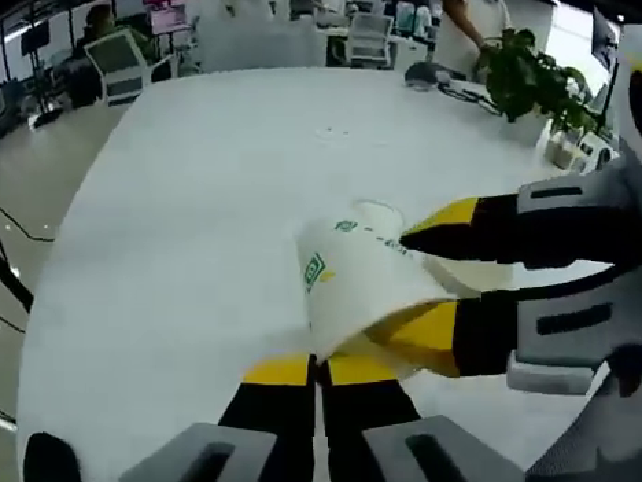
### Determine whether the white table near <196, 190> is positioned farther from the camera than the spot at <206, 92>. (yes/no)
no

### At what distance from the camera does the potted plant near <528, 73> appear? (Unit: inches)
roughly 20.1 inches

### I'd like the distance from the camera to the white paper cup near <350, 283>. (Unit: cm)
roughly 11.4 centimetres

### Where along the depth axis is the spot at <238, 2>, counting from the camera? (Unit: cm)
roughly 143.4 centimetres

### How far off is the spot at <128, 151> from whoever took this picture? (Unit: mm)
roughly 460 millimetres

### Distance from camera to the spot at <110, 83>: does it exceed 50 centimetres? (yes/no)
yes

